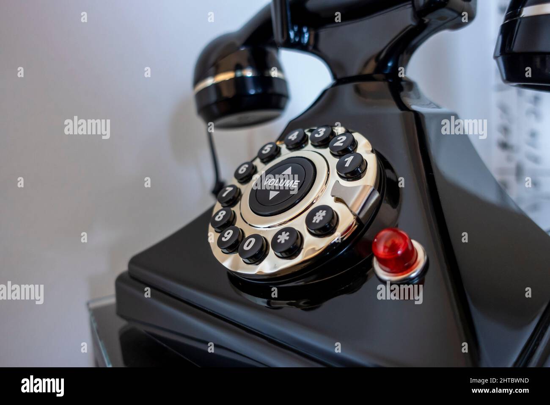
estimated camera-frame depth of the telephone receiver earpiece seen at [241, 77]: 15.5 inches.
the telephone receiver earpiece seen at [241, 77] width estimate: 2.4 inches.
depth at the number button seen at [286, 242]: 10.0 inches.
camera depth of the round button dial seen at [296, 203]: 10.6 inches.
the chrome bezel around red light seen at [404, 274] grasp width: 0.8 inches.
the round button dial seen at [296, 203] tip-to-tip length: 3.2 inches.
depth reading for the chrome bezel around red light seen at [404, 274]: 9.2 inches.
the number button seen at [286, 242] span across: 0.5 inches.
